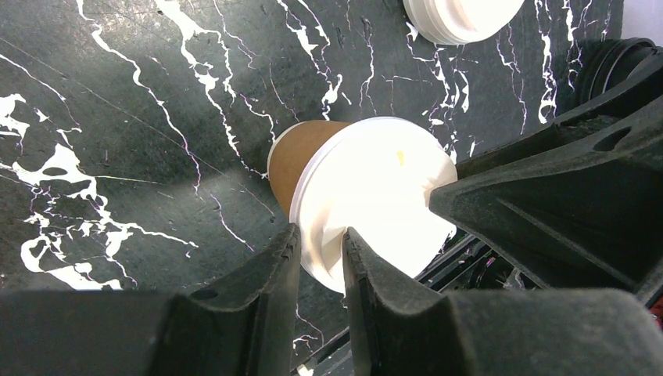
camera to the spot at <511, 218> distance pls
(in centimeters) 13.0 centimeters
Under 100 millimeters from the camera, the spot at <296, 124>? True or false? false
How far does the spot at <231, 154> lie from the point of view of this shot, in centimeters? 21.6 centimeters
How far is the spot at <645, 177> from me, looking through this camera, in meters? 0.091 meters
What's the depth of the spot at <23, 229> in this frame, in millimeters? 179 millimeters
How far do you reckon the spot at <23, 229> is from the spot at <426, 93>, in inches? 10.9 inches
